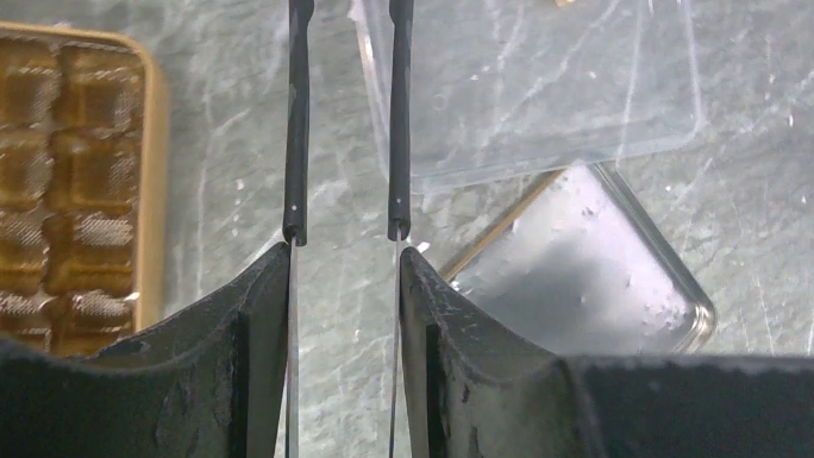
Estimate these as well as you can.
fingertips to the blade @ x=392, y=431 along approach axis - 0.6 inches.
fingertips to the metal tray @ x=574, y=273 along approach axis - 4.5 inches.
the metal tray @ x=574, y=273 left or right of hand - Right.
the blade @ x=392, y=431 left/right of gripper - Right.
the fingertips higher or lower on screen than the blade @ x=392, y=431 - Higher.
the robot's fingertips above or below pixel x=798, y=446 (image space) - Above.
